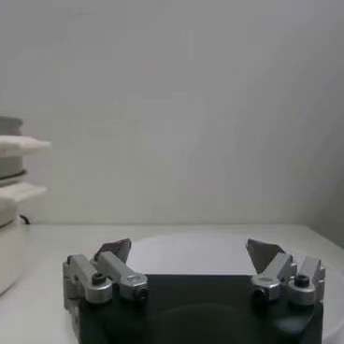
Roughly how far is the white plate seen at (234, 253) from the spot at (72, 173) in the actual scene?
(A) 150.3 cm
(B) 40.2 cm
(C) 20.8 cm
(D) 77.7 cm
B
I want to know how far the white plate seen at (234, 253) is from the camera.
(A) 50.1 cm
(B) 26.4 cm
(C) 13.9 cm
A
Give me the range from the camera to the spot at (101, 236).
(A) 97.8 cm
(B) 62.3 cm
B
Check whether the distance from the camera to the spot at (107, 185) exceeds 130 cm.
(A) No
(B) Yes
A
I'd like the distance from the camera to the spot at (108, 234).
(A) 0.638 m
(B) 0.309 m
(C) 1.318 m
A
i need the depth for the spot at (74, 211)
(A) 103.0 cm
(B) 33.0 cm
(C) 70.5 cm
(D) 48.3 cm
C
